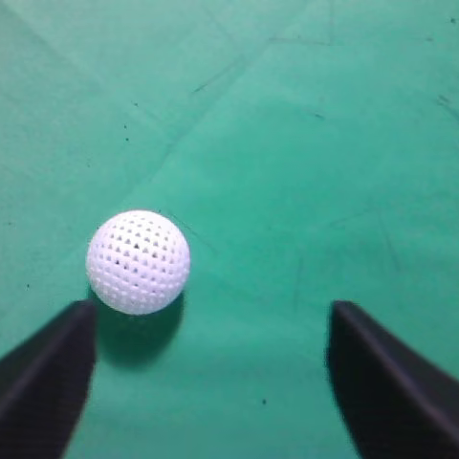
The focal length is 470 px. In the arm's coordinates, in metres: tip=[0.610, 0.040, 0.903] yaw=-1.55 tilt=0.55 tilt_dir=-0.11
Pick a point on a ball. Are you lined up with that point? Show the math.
Ball: pixel (138, 257)
Going straight down, the gripper lands at: (197, 320)
Offset right in the picture: about -0.024 m
Offset up in the picture: about 0.023 m
Picture right, in the arm's axes = (cos(yaw), sin(yaw)) = (cos(-1.55), sin(-1.55)) = (0.021, -1.000)
Picture up, in the arm's axes = (-sin(yaw), cos(yaw)) = (1.000, 0.021)
Move = offset right * picture right + offset up * picture up = -0.024 * (0.021, -1.000) + 0.023 * (1.000, 0.021) = (0.022, 0.024) m
Target = tip + move = (0.610, 0.040) + (0.022, 0.024) = (0.632, 0.064) m
Length of the move = sqrt(0.022^2 + 0.024^2) = 0.033 m
Lined up (within 0.02 m)? 0.033 >= 0.02, so no
